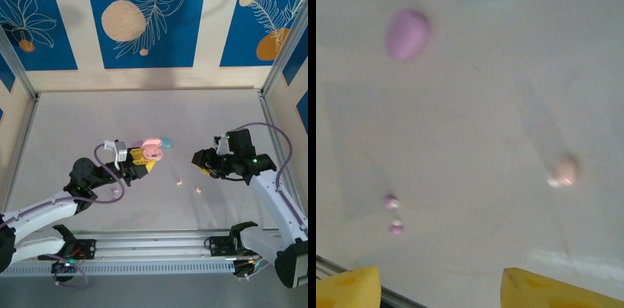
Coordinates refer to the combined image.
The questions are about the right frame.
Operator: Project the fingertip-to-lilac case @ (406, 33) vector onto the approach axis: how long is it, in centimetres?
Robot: ~28.2 centimeters.
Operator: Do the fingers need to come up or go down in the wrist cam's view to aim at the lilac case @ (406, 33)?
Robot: Up.
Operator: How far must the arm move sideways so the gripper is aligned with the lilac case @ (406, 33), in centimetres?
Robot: Left: 3.7 centimeters.
